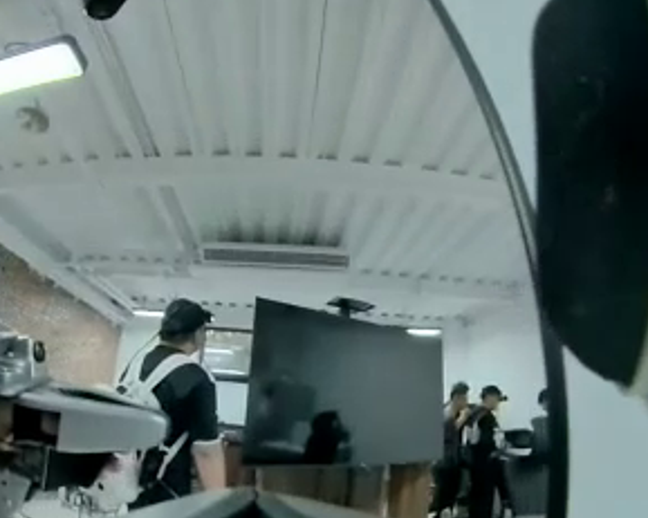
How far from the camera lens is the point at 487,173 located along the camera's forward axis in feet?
8.581

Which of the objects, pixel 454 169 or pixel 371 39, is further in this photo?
pixel 454 169

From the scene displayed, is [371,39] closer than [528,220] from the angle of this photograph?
No

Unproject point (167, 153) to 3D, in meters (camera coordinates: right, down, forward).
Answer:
(-1.109, -0.807, 2.303)

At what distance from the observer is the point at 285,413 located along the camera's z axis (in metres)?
1.310

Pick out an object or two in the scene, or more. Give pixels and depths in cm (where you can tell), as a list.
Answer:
- dark screen (346, 389): 153.1 cm
- eraser (615, 171)

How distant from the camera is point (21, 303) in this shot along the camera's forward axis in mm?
2657

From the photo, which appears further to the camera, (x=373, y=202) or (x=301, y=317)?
(x=373, y=202)

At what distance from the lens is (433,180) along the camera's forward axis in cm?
257.1

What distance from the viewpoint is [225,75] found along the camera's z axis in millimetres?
1814

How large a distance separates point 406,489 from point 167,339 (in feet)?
5.229

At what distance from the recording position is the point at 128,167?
7.369ft

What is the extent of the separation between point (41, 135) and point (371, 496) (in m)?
3.267

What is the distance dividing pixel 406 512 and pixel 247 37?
2.730 metres

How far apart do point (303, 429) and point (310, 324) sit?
18.60 inches

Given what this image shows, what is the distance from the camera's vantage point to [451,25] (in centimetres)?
30.5

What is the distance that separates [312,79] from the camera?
6.215 feet

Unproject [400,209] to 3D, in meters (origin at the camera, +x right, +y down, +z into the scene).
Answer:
(0.667, -0.435, 3.046)
